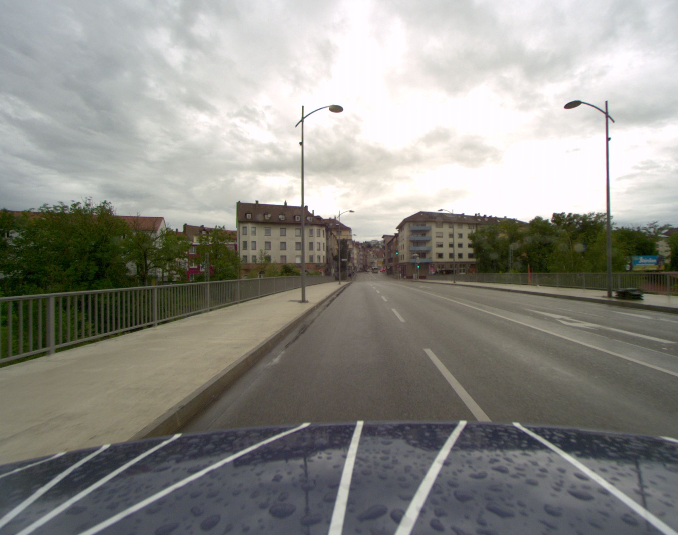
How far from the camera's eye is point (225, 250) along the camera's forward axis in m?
58.5

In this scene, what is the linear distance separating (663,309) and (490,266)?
6123 centimetres

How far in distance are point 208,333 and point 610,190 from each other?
16409 mm

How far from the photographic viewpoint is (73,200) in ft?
129

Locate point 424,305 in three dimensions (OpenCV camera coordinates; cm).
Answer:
(365, 160, 1272)

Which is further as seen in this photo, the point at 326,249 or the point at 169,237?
the point at 326,249

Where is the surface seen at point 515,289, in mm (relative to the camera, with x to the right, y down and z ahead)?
(12008, 1467, 19748)

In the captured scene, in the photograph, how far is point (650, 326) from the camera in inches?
292

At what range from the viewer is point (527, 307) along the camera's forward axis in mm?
11283

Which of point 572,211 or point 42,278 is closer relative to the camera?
point 42,278

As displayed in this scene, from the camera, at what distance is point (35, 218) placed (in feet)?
162

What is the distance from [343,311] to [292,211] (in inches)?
2528

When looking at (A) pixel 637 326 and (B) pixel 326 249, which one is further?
(B) pixel 326 249

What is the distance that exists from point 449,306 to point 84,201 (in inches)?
1938

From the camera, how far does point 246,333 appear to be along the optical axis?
24.9 feet

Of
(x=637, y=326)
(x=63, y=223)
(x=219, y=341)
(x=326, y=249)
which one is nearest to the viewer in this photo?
(x=219, y=341)

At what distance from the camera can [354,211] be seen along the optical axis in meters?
35.6

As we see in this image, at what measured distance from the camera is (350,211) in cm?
3562

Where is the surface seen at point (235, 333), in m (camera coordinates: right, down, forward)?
(-2.47, 1.59, 7.59)

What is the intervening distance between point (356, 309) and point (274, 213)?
62224 millimetres

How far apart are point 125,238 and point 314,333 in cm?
5457

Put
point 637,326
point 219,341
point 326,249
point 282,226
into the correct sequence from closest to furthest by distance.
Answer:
1. point 219,341
2. point 637,326
3. point 282,226
4. point 326,249

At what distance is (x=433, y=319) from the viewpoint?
29.8ft
